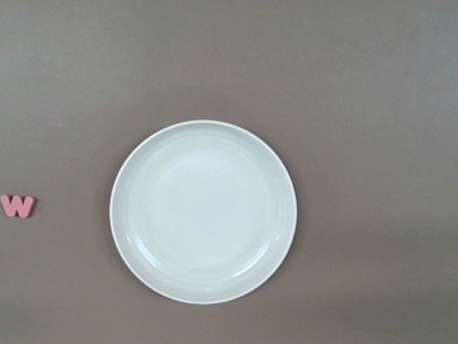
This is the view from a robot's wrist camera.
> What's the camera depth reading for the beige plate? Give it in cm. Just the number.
54.3
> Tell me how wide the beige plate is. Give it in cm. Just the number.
20.0
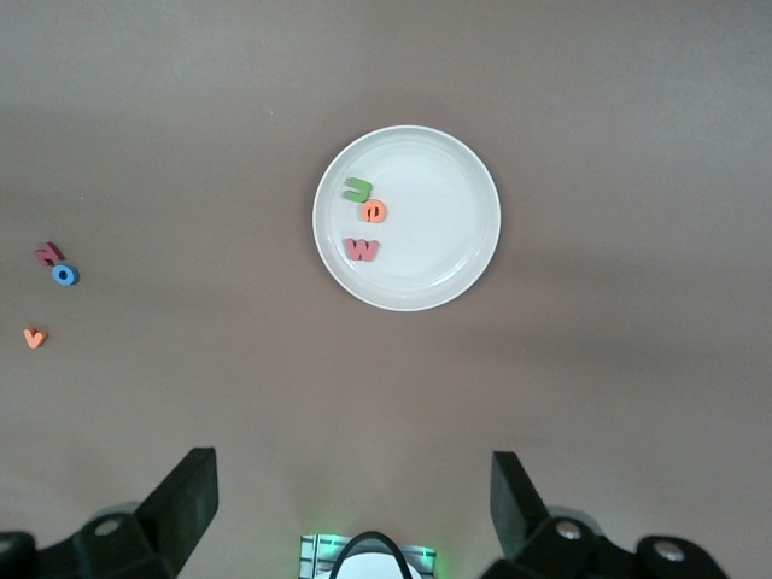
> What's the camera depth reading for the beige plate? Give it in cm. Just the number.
52.7
